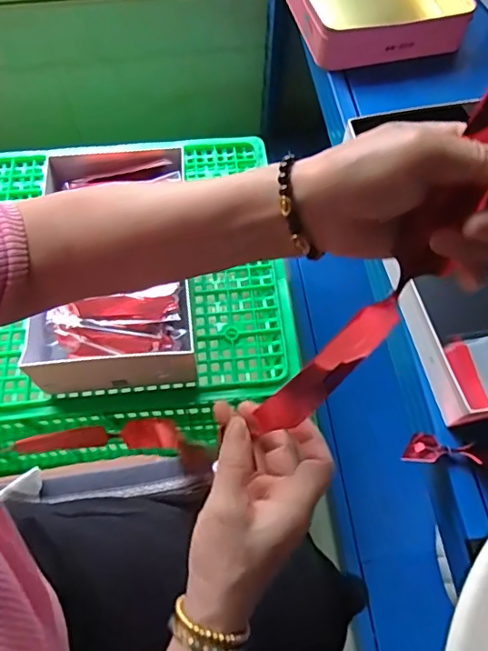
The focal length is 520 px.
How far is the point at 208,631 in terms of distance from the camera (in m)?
0.314

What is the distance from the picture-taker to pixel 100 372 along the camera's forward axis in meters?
0.626

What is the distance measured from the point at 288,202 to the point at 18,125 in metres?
1.314

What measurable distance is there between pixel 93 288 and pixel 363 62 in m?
0.472

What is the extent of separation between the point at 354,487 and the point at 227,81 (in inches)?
37.89

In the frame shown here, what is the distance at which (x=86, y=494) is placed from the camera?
0.571m

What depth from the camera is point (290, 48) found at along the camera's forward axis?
1.026m

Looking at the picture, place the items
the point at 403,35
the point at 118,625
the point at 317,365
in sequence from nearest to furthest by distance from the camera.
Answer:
1. the point at 317,365
2. the point at 118,625
3. the point at 403,35

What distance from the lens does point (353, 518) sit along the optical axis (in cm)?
91.2

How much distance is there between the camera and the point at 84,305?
2.158ft

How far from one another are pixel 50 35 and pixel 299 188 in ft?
3.443

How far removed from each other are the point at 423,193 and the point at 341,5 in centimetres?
77.7

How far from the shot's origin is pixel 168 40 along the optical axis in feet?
3.536

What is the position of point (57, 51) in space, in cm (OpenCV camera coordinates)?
(-42.6, -63.0, 108.2)

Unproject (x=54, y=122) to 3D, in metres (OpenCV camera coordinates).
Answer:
(-0.515, -0.560, 1.319)

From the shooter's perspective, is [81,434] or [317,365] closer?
[317,365]

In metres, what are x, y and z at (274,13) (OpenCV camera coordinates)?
(0.062, -0.642, 0.962)

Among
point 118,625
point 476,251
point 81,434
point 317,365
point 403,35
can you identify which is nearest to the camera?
point 476,251

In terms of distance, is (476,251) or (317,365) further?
(317,365)

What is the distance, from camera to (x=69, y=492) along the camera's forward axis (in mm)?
574

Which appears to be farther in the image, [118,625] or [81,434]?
[81,434]

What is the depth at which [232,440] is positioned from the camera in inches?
13.58

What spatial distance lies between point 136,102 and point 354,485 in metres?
1.033
